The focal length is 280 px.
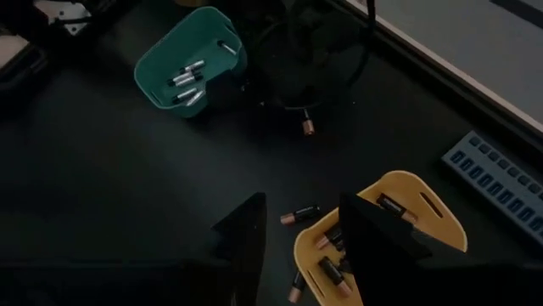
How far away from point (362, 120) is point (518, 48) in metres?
1.303

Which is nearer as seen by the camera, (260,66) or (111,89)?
(260,66)

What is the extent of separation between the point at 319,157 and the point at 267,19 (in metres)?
0.180

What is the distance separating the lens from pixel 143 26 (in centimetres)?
49.8

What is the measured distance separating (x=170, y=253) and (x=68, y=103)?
33.4 cm

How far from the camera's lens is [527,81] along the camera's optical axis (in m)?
1.144

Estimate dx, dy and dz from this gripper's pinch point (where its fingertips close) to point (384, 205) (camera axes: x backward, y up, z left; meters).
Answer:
(-0.216, -0.041, -0.120)

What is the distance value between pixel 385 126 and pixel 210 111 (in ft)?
0.823

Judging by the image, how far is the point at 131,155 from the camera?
430 mm

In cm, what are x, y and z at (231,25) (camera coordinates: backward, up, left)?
(-39.6, 18.4, 6.1)

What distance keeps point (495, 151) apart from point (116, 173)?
1.661 feet

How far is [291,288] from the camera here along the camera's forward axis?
0.333m

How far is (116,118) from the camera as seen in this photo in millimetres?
455

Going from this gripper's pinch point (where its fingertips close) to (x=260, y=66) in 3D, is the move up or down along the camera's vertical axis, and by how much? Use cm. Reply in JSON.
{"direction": "up", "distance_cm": 10.9}

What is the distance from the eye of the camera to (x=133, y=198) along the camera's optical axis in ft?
1.341

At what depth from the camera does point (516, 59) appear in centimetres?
117.5

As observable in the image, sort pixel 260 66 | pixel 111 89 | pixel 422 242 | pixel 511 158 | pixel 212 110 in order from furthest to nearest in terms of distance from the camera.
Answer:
pixel 111 89 > pixel 212 110 > pixel 511 158 > pixel 260 66 > pixel 422 242

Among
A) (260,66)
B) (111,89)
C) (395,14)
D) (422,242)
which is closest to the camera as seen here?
(422,242)

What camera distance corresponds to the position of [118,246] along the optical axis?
0.393m

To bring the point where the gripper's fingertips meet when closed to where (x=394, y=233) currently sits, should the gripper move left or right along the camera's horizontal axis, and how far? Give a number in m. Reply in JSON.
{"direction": "right", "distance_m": 0.020}

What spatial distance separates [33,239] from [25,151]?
156 millimetres

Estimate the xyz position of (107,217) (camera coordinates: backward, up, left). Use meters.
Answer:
(-0.409, -0.093, 0.247)

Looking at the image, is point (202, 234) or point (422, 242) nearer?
point (422, 242)

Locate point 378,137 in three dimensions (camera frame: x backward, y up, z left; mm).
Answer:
(-363, 22, -137)

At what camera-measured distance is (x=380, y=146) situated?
0.359 metres

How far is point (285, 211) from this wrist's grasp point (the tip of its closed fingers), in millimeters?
257

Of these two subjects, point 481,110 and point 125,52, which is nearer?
point 481,110
